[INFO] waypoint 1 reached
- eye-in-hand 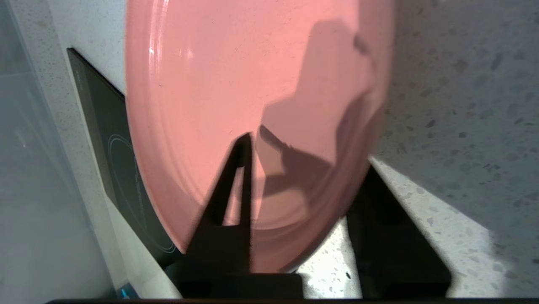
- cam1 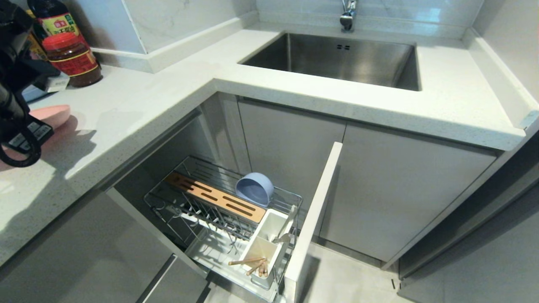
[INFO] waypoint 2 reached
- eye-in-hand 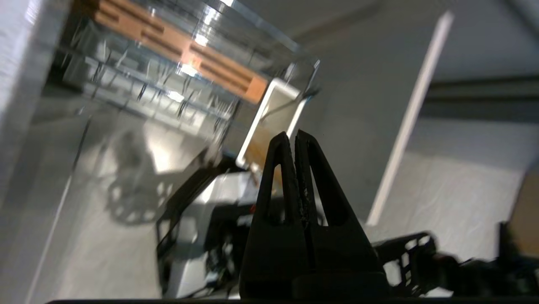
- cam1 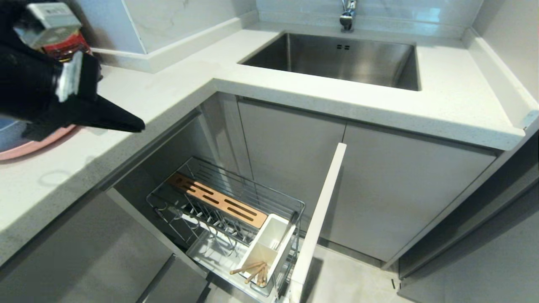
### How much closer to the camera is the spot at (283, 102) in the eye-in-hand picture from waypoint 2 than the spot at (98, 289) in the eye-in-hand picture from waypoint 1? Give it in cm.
27.5 centimeters

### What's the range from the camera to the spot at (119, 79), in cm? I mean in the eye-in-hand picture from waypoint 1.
approx. 32.6 centimeters

